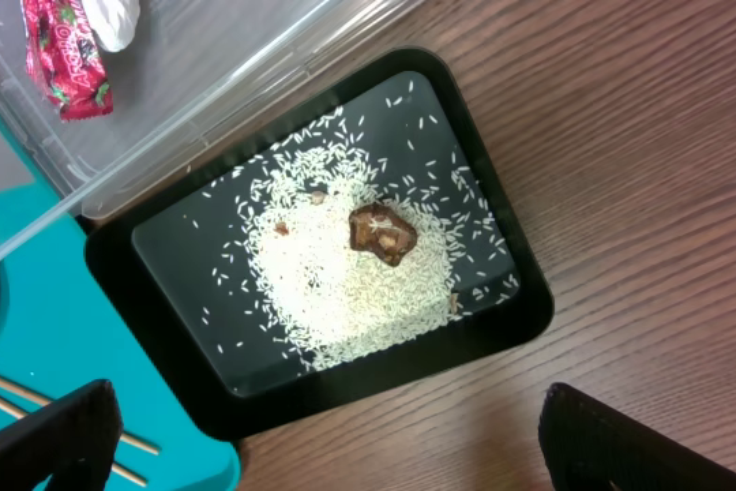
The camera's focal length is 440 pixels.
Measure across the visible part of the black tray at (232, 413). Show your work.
Physical span ≈ 19.5 cm
Opposite edges: (252, 137), (379, 391)
Span in the image = √((379 − 252)² + (391 − 137)²) = 284 px
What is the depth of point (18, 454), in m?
0.066
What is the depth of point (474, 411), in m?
0.336
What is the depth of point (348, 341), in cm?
33.2
